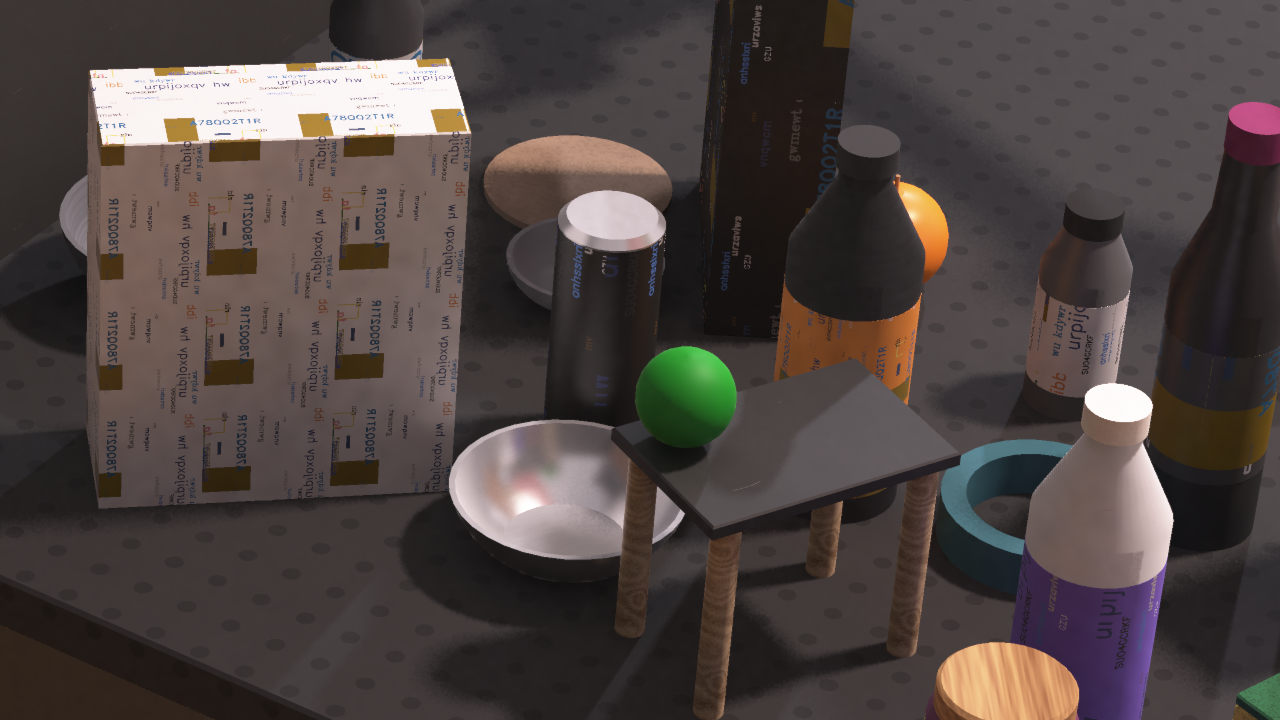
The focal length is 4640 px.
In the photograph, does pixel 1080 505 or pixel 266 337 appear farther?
pixel 266 337

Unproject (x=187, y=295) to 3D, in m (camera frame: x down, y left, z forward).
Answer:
(-0.030, 0.214, 2.192)

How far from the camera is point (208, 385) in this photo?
2222mm

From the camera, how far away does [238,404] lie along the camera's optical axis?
7.322 ft

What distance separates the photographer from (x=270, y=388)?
223.0cm

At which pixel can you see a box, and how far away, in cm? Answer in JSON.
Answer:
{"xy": [274, 280], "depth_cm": 219.6}

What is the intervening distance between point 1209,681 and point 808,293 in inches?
10.45

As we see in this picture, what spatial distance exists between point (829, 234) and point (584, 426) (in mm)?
165

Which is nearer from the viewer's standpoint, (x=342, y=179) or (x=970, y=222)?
(x=342, y=179)

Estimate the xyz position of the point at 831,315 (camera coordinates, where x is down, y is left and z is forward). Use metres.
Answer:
(-0.021, -0.092, 2.219)

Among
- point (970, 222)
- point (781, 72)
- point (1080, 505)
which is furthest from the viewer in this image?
point (970, 222)

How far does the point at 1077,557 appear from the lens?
2.053 metres

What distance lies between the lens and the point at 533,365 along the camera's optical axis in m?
2.383

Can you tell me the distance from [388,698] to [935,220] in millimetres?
462

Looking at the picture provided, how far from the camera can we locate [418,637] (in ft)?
7.168

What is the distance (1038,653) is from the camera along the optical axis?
6.651ft

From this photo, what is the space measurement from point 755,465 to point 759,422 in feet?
0.115

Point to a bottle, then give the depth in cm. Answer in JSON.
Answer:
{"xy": [1079, 306], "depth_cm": 233.6}

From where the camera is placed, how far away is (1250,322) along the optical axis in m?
2.213
